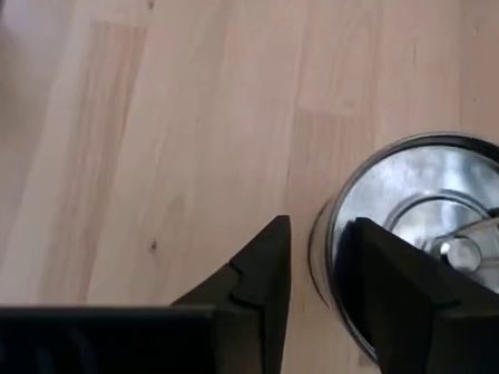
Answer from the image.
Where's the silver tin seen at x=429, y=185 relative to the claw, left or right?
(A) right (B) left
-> (A) right
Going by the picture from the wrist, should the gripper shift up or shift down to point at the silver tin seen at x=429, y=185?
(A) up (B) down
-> (A) up
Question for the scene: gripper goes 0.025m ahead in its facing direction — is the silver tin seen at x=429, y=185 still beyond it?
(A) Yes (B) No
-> (B) No
